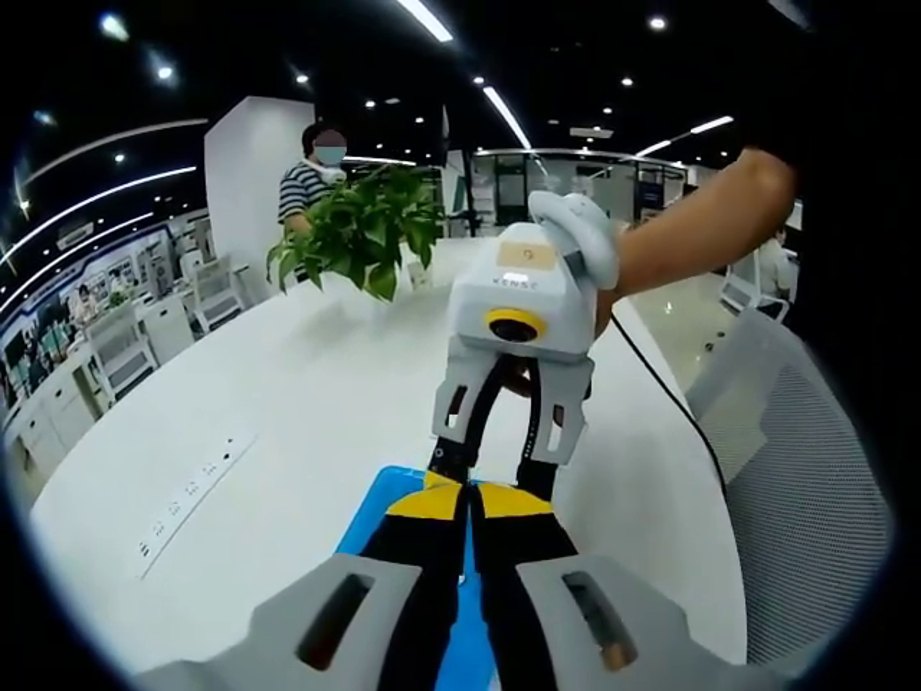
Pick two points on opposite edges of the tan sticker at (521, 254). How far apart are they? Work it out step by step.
Actual size ≈ 2.4 cm
Endpoints: (500, 253), (556, 258)
Size in the image = √((556 − 500)² + (258 − 253)²) = 56 px
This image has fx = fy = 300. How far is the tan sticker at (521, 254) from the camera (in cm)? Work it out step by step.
Depth = focal length × actual size / size in the image = 300 × 2.4 / 56 = 12.9 cm
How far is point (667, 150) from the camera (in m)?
4.004
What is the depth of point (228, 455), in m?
0.296
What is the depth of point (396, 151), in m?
4.549
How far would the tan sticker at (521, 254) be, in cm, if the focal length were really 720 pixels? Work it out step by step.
Depth = focal length × actual size / size in the image = 720 × 2.4 / 56 = 30.9 cm
